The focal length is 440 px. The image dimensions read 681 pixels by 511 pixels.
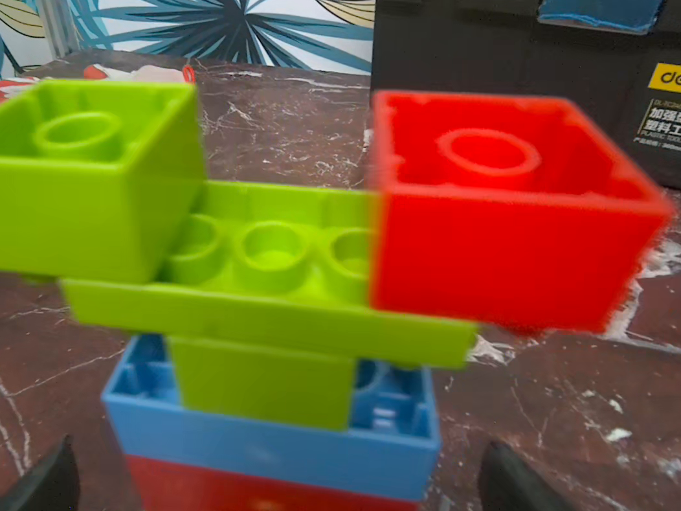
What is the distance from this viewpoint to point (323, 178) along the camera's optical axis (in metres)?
0.345

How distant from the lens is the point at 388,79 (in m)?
0.414

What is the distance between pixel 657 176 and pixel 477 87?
0.142m

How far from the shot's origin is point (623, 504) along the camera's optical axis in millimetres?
187

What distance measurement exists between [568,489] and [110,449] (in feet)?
0.589

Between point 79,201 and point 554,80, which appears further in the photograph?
point 554,80

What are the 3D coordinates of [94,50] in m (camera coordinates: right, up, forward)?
(-0.364, 0.282, 0.575)

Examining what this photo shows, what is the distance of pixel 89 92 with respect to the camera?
6.7 centimetres

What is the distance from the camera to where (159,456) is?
8.7cm

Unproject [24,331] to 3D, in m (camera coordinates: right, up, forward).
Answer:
(-0.167, -0.038, 0.211)

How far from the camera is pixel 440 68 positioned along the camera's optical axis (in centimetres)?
38.6

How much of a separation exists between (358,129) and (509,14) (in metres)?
0.147

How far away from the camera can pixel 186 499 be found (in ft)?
0.318

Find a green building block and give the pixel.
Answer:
(270, 315)

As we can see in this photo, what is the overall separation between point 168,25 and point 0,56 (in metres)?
0.245

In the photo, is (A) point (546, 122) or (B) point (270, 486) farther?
(B) point (270, 486)

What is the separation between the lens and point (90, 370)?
7.87 inches

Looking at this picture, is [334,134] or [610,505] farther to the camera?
[334,134]
